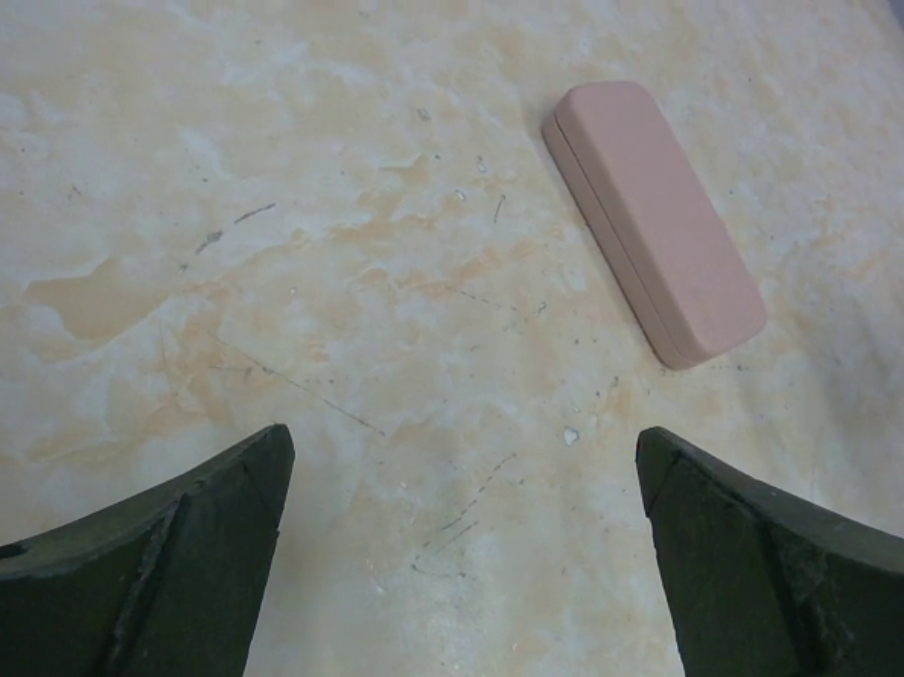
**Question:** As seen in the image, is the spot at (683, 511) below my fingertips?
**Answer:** yes

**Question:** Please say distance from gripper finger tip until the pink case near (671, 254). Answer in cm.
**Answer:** 20.5 centimetres

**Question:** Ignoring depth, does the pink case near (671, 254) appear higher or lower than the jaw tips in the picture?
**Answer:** higher

